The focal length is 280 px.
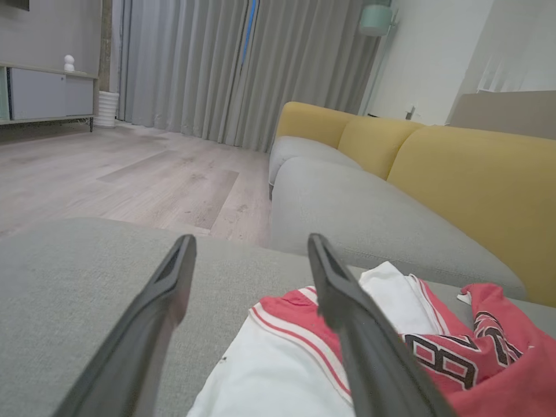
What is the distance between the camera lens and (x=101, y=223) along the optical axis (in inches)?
15.96

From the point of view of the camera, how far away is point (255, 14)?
320.6 centimetres

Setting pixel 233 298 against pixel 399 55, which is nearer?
pixel 233 298

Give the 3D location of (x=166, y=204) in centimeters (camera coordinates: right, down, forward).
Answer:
(-57.2, -2.3, 140.4)

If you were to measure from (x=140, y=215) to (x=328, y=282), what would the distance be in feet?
4.28

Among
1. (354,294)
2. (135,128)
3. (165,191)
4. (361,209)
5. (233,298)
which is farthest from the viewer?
(135,128)

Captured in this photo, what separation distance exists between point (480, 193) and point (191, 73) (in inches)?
130.89

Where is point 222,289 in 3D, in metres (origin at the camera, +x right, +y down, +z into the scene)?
(-0.061, 0.089, 0.304)

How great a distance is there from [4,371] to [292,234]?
599mm

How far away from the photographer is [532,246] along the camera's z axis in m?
0.75

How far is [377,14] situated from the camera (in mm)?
2775

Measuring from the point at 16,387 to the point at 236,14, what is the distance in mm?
3824

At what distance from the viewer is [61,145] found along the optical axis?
190.5 centimetres

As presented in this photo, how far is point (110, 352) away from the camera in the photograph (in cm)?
5.9

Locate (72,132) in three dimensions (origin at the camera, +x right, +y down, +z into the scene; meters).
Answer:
(-1.820, -0.681, 2.333)

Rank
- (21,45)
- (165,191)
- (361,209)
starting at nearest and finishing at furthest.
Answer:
1. (361,209)
2. (165,191)
3. (21,45)

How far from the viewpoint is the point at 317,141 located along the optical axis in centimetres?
278.8

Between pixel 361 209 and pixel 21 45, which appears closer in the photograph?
pixel 361 209

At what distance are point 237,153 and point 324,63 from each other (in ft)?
4.84

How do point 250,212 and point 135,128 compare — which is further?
point 135,128

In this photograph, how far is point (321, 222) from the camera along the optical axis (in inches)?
27.36

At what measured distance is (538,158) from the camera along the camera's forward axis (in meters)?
0.82

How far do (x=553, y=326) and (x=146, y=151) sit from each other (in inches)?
98.78
